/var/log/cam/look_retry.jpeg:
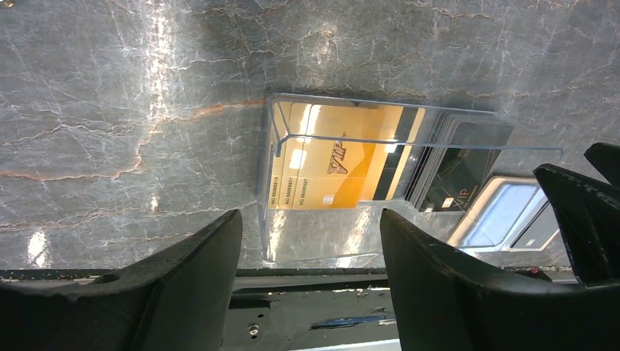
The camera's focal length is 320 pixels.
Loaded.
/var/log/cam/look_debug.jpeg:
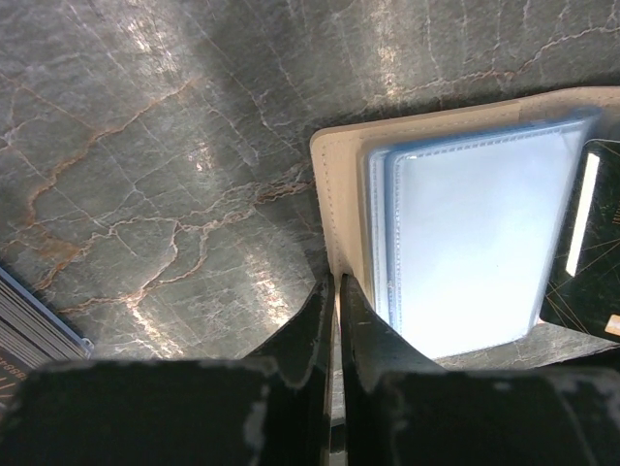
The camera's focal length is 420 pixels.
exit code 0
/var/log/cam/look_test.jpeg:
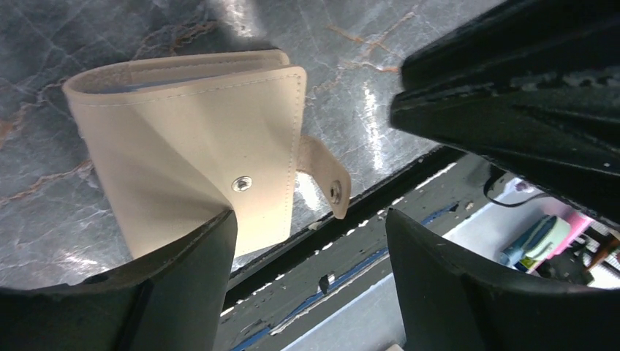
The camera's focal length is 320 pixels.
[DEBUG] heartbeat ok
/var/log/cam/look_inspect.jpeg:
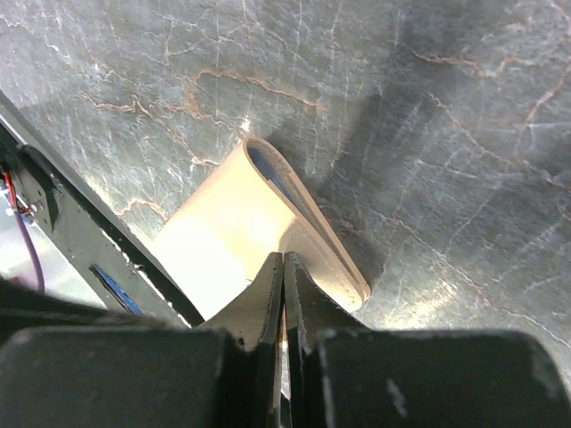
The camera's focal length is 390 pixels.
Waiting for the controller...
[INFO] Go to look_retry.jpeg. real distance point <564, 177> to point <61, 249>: 0.354 m.
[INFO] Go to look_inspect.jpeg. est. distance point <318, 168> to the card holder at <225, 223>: 0.045 m.
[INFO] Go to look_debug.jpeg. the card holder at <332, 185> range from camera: 0.124 m.
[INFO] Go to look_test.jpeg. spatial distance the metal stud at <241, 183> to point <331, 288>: 0.179 m.
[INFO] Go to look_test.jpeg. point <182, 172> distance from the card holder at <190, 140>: 0.014 m.
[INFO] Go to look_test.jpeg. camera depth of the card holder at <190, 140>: 0.110 m.
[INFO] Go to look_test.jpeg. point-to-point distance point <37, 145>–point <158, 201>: 0.042 m.
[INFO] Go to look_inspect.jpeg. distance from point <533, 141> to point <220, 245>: 0.119 m.
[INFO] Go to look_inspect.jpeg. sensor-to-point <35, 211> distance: 0.383 m.
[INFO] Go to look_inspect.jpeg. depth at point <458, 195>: 0.111 m.
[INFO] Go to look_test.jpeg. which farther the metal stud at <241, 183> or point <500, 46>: The metal stud at <241, 183>.
